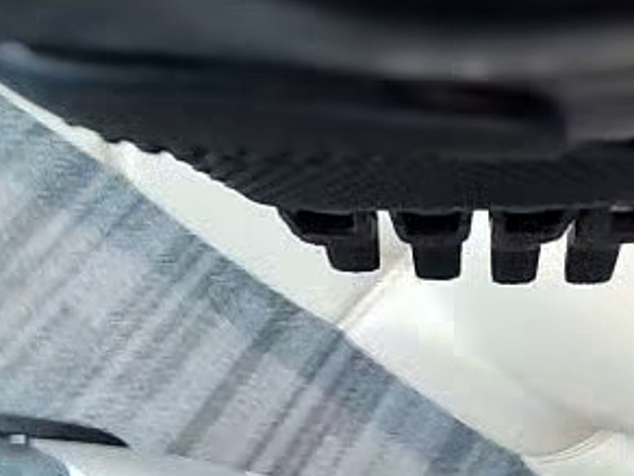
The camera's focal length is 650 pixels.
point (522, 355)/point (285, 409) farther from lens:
point (285, 409)
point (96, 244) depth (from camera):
656 mm
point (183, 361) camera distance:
626 mm
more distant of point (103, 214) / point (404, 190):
point (103, 214)
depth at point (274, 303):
654 mm
